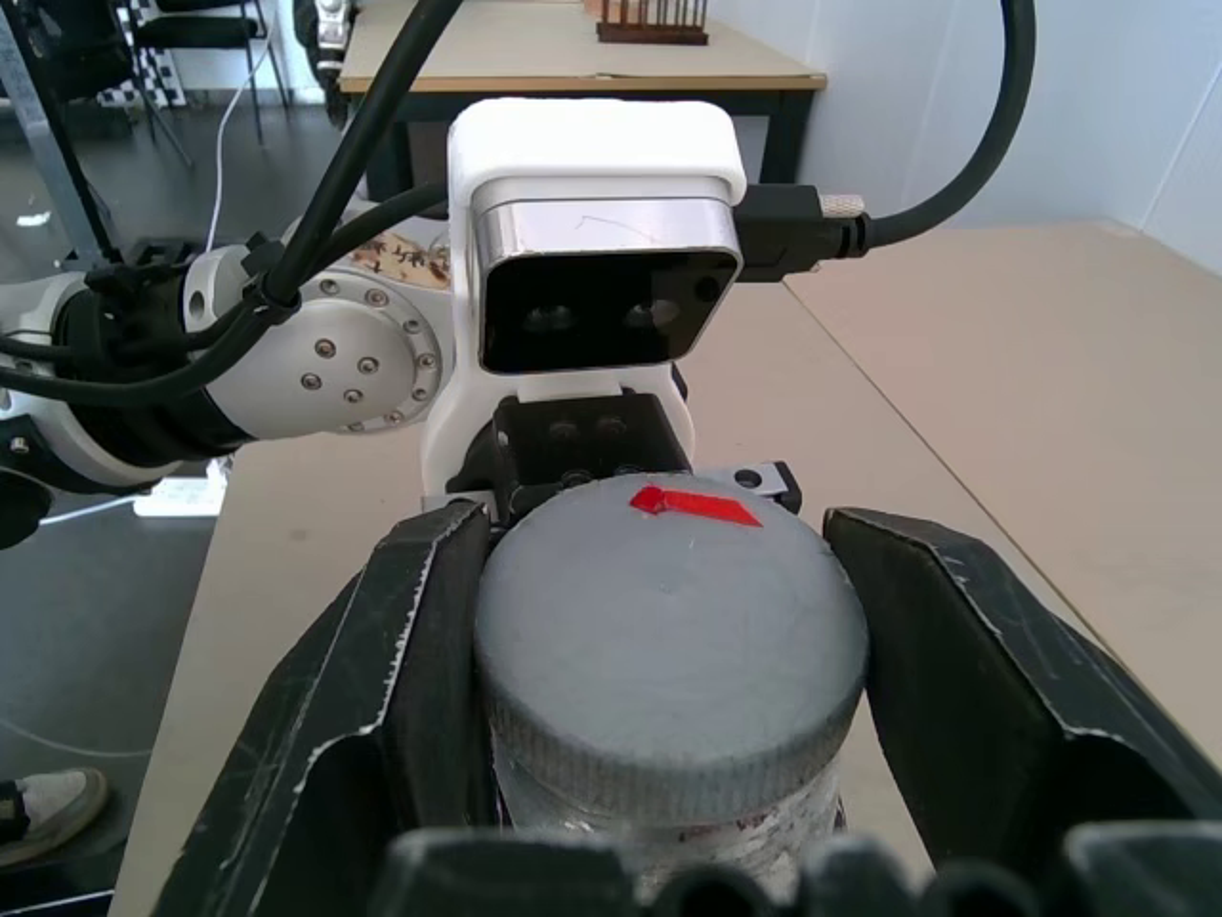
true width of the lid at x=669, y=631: 0.04 m
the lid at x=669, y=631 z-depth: 0.08 m
